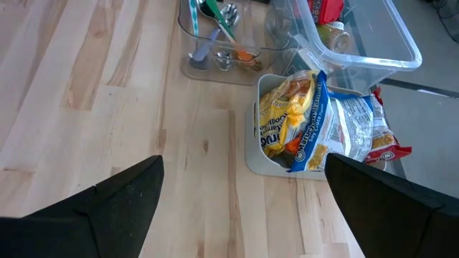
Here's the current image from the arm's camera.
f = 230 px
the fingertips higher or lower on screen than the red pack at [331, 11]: lower
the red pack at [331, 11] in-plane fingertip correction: right by 6.8 inches / up by 4.1 inches
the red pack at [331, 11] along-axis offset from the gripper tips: 14.2 inches
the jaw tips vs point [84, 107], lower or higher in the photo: lower
